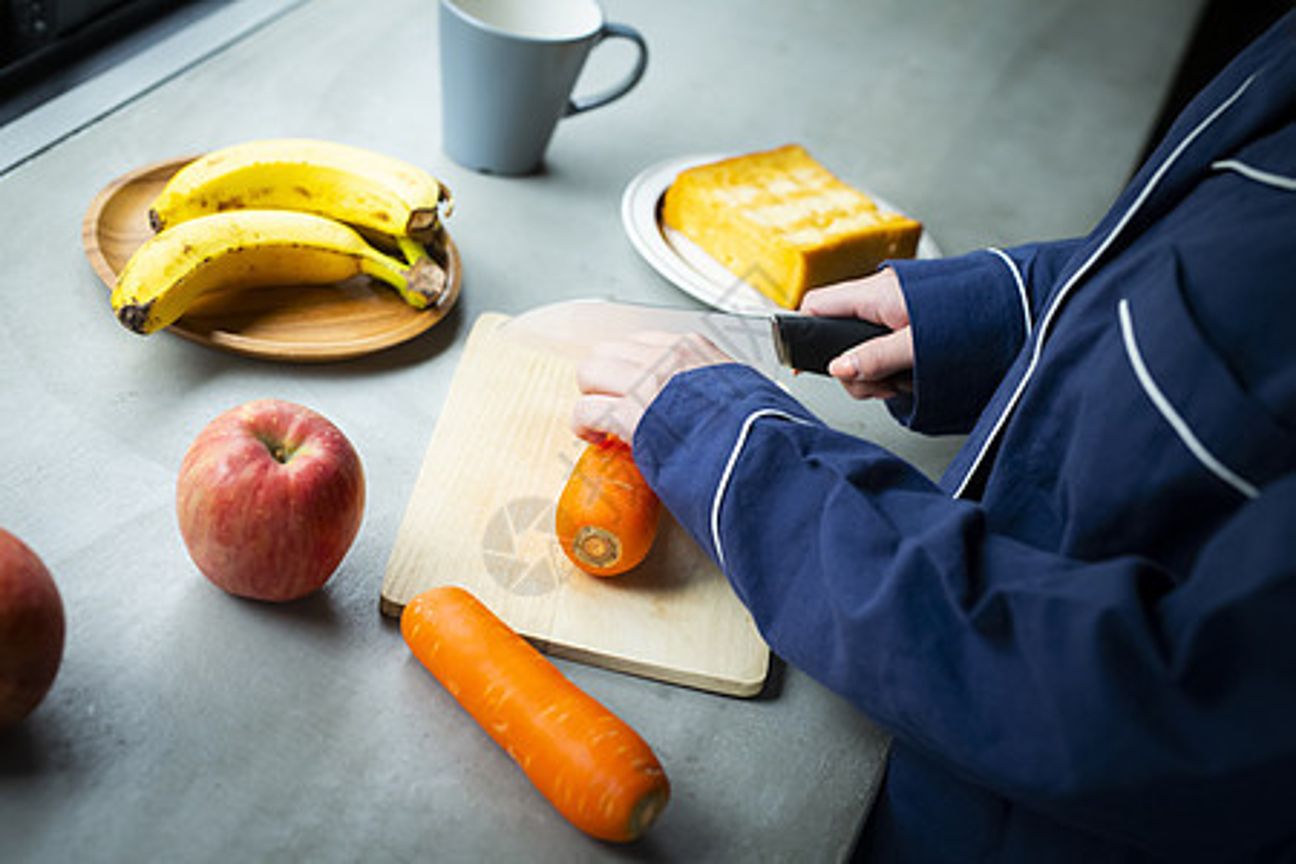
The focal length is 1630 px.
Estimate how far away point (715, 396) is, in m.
0.77
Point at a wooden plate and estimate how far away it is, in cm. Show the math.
Location: (263, 306)
Edges: (82, 226), (410, 338)
Span in pixels = sqrt((410 - 82)**2 + (338 - 226)**2) = 347 px
Actual span ~ 19.1 cm
Distance = focal length * actual span / span in pixels = 1630 * 19.1 / 347 = 89.7 cm
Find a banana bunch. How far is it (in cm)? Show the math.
Location: (286, 228)
Edges: (122, 269), (450, 203)
Span in pixels = sqrt((450 - 122)**2 + (269 - 203)**2) = 335 px
Actual span ~ 18.6 cm
Distance = focal length * actual span / span in pixels = 1630 * 18.6 / 335 = 90.5 cm
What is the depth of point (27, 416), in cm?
80.4
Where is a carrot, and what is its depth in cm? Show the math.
Location: (540, 715)
Edges: (416, 597), (652, 822)
Span in pixels = sqrt((652 - 416)**2 + (822 - 597)**2) = 326 px
Actual span ~ 14.3 cm
Distance = focal length * actual span / span in pixels = 1630 * 14.3 / 326 = 71.5 cm
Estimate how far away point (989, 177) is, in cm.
119.7
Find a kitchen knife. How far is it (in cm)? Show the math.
Location: (715, 326)
Edges: (505, 324), (888, 332)
Span in pixels = sqrt((888 - 505)**2 + (332 - 324)**2) = 383 px
Actual span ~ 21.5 cm
Distance = focal length * actual span / span in pixels = 1630 * 21.5 / 383 = 91.5 cm
